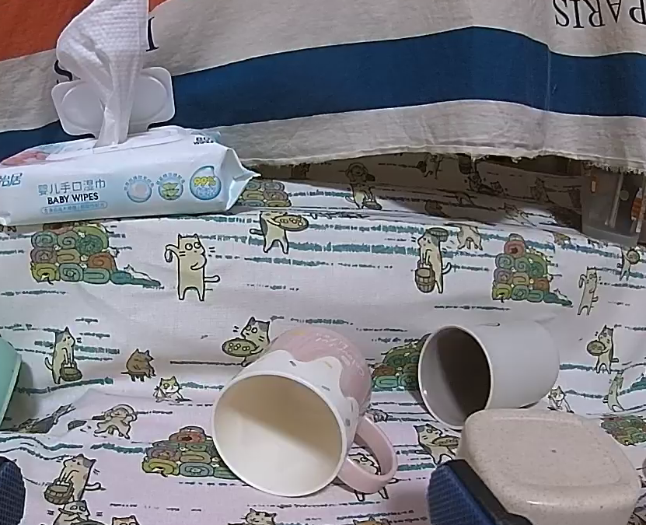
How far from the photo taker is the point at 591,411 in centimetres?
44.9

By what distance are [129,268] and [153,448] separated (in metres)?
0.14

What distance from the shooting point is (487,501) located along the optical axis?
92 mm

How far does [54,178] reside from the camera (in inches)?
12.24

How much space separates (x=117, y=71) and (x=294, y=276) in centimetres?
21.1

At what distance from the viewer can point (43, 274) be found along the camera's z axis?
336 mm

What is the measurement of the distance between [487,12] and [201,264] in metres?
0.32

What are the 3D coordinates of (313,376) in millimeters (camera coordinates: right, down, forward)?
(-4, 61, 252)

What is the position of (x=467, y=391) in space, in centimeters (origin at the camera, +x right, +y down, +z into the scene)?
(12.8, 10.6, 39.0)

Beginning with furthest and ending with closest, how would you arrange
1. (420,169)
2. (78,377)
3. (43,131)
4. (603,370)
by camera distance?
(420,169)
(603,370)
(43,131)
(78,377)

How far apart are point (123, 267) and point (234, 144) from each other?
17.1 cm

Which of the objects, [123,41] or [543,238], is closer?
[123,41]

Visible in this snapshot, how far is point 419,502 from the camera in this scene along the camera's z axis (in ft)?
0.87

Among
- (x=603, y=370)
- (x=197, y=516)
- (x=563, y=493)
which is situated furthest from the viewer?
(x=603, y=370)

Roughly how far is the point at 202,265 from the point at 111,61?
0.576 ft

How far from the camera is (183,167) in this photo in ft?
1.12

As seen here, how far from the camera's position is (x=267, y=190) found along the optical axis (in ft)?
1.52

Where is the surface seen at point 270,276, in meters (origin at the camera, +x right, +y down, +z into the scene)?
(-0.040, 0.011, 0.367)

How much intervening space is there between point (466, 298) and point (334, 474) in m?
0.21

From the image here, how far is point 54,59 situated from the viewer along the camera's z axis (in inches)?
13.91

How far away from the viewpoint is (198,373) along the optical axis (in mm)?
367

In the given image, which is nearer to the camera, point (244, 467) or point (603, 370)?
point (244, 467)

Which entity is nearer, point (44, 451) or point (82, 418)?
point (44, 451)
